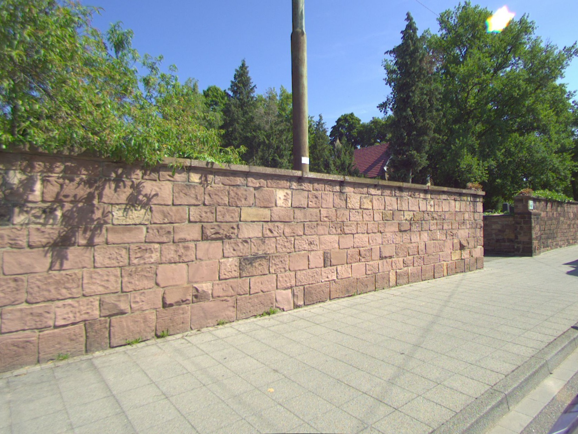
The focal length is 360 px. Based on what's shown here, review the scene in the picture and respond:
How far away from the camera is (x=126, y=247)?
12.6ft

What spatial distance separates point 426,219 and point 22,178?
6.70 m

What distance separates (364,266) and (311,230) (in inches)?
54.3

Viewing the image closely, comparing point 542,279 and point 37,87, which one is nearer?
point 37,87

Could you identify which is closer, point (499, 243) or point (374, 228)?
point (374, 228)

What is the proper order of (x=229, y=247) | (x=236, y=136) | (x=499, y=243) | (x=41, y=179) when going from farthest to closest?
1. (x=236, y=136)
2. (x=499, y=243)
3. (x=229, y=247)
4. (x=41, y=179)

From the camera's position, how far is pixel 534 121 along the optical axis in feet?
106

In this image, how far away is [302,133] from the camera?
7034 mm

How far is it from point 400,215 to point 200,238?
411 cm

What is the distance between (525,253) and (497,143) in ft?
58.4

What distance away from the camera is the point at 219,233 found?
4467 millimetres

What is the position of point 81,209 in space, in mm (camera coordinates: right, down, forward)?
(-2021, -70, 3586)

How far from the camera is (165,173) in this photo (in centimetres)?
409

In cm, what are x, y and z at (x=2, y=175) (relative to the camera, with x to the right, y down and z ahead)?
(-249, -34, 323)

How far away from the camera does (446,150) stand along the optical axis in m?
26.2

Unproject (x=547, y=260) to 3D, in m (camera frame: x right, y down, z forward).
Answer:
(8.07, 1.30, 10.87)

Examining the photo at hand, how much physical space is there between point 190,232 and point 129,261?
0.72m

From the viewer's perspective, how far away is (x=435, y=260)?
765 centimetres

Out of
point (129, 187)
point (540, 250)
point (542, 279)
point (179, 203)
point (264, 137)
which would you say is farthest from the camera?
point (264, 137)

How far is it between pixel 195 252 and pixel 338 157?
2647 cm

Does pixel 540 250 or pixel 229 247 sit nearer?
pixel 229 247

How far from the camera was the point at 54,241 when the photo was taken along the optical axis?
3450mm

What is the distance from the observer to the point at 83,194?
360cm
